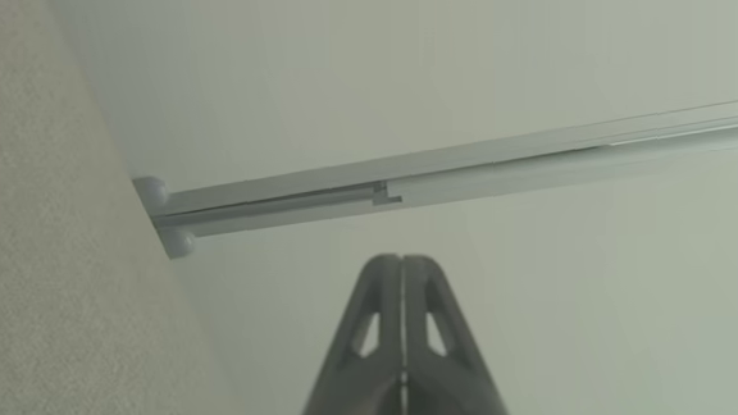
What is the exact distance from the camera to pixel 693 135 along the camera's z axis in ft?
2.241

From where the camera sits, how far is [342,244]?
2.501 ft

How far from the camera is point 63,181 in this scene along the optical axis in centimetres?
31.2

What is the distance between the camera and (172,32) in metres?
0.624

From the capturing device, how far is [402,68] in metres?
0.650

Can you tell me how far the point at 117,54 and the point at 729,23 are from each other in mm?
617

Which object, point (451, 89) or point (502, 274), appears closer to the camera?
point (451, 89)

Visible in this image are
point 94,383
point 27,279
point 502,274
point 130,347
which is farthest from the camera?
point 502,274

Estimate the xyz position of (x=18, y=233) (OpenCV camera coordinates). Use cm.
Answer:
(-14.5, 1.1, 26.9)

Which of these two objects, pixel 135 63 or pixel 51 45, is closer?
pixel 51 45

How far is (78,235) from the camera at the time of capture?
1.034 ft

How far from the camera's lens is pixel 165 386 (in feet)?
1.225

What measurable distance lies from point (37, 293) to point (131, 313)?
0.274 ft

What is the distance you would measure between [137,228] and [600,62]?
1.612ft

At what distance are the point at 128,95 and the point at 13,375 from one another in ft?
1.508

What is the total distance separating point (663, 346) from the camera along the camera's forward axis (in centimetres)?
82.6

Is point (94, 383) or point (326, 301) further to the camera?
point (326, 301)

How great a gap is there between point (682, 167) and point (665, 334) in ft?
0.835

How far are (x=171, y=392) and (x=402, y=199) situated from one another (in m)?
0.403

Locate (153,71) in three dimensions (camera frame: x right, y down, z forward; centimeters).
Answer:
(-21.4, -13.6, 64.5)

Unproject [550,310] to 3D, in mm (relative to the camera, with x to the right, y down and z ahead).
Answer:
(237, 135, 804)

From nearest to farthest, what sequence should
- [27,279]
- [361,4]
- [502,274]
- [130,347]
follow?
[27,279] → [130,347] → [361,4] → [502,274]

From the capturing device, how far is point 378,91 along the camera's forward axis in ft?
2.177
